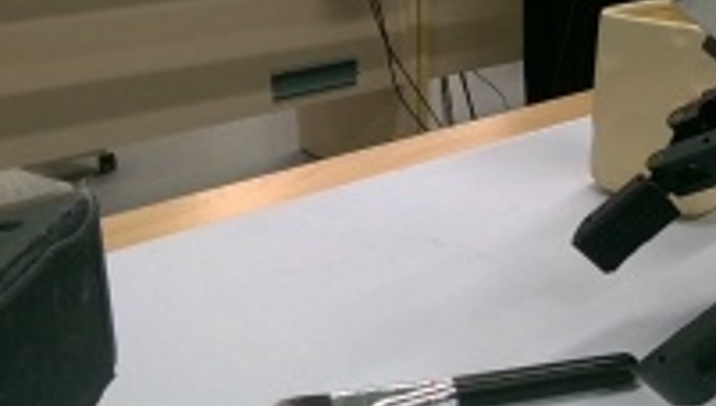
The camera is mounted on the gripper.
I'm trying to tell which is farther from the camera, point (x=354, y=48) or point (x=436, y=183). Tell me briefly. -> Of point (x=354, y=48) and point (x=436, y=183), the more distant from the viewpoint is point (x=354, y=48).
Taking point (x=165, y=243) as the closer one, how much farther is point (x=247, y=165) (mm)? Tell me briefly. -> Point (x=247, y=165) sits deeper in the scene than point (x=165, y=243), by 1810 mm.
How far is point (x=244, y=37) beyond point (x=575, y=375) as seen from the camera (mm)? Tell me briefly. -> The distance from the camera to point (x=244, y=37) exceeds that to point (x=575, y=375) by 1257 mm.
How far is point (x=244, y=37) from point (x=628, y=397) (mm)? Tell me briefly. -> Point (x=628, y=397) lies at a distance from point (x=244, y=37) of about 1363 mm.
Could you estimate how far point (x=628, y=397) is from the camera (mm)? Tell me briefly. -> Measured from the camera, point (x=628, y=397) is 290 mm away.
